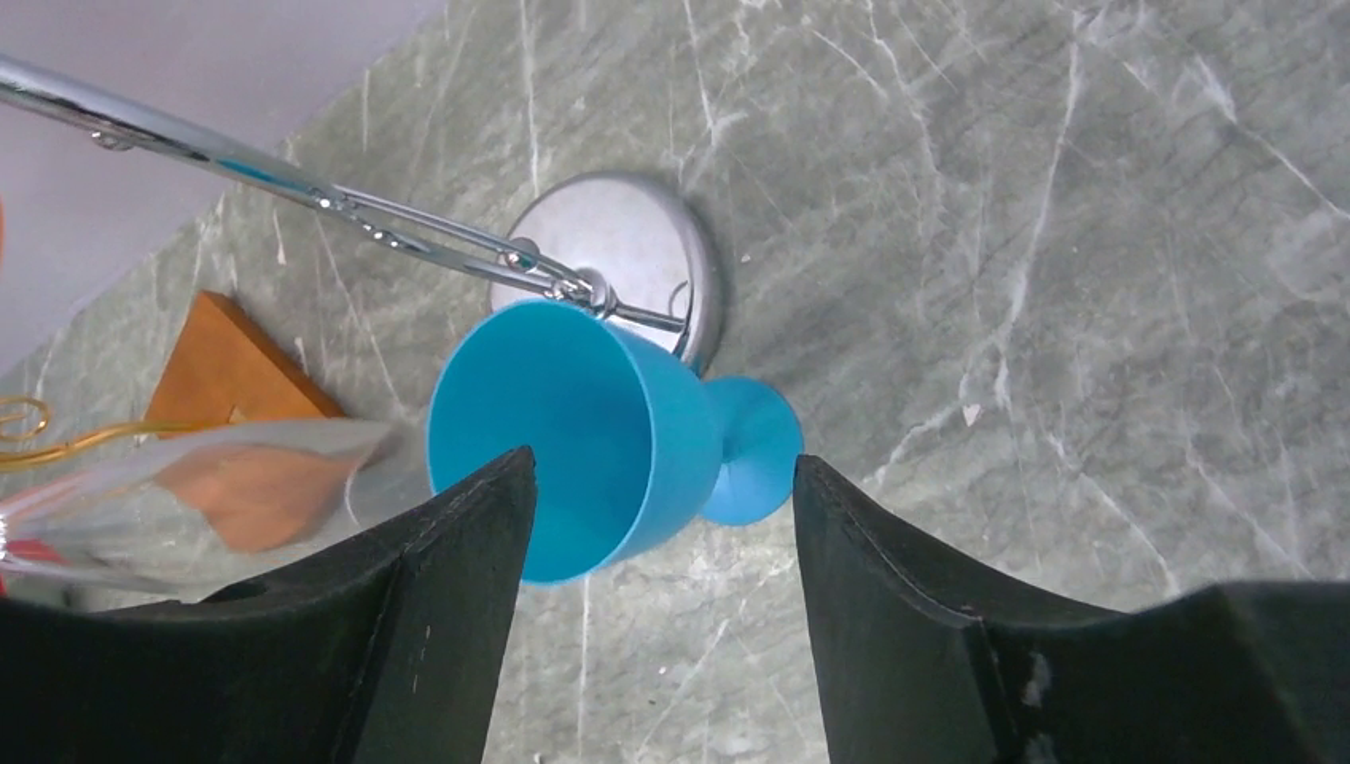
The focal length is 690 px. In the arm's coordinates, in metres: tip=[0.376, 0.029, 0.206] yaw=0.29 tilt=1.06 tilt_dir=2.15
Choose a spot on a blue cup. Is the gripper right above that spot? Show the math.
Blue cup: at (663, 446)
Going straight down, the gripper lands at: (869, 462)
Error right in the picture ≈ -0.023 m
Error up in the picture ≈ 0.005 m
Picture right, in the arm's axes = (cos(yaw), sin(yaw)) = (cos(0.29), sin(0.29)) = (0.958, 0.286)
Picture up, in the arm's axes = (-sin(yaw), cos(yaw)) = (-0.286, 0.958)
Move = error right · picture right + error up · picture up = -0.023 · (0.958, 0.286) + 0.005 · (-0.286, 0.958) = (-0.023, -0.002) m
Target = tip + move = (0.376, 0.029) + (-0.023, -0.002) = (0.353, 0.027) m
Length of the move = √((-0.023)² + (-0.002)²) = 0.023 m
Lined up (within 0.02 m)? 0.023 ≥ 0.02, so no
